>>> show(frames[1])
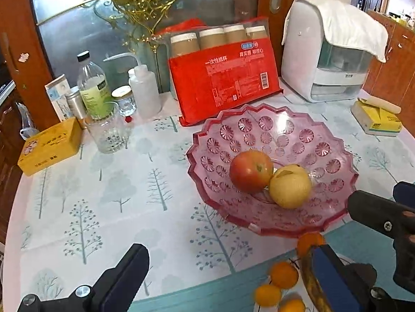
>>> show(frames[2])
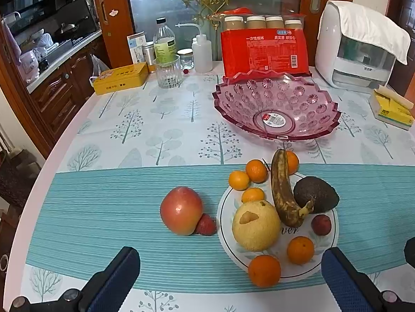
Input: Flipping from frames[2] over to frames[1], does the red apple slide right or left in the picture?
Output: right
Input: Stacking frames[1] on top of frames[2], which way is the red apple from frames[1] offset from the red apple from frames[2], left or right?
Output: right
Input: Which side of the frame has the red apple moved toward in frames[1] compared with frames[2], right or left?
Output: right
